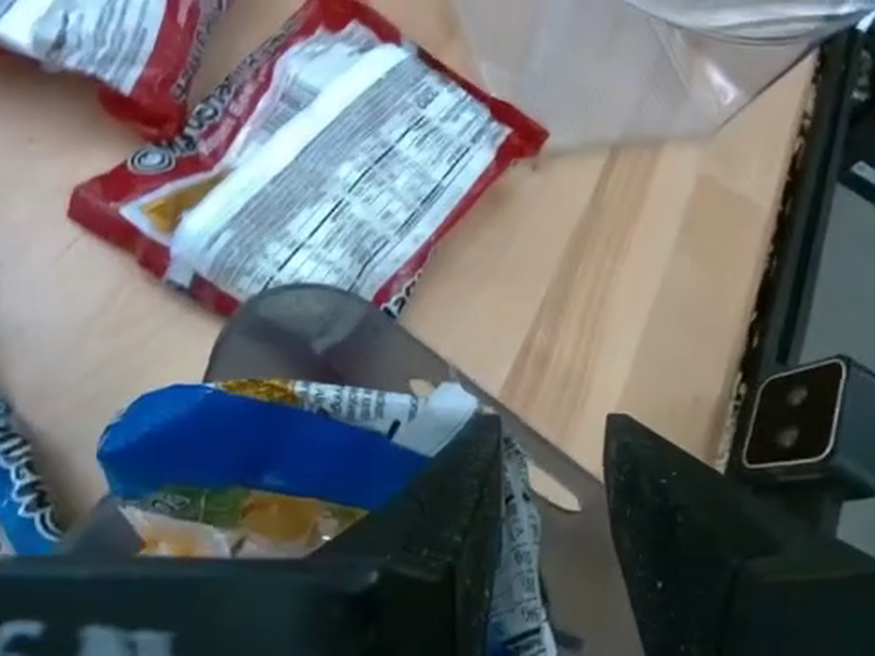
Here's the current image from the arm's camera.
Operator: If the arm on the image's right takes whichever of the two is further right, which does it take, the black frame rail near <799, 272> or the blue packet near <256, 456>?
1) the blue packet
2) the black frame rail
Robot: 2
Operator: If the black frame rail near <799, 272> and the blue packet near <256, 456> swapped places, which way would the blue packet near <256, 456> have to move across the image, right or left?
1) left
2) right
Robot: 2
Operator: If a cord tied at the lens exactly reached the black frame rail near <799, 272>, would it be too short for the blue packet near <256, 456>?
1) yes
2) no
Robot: 2
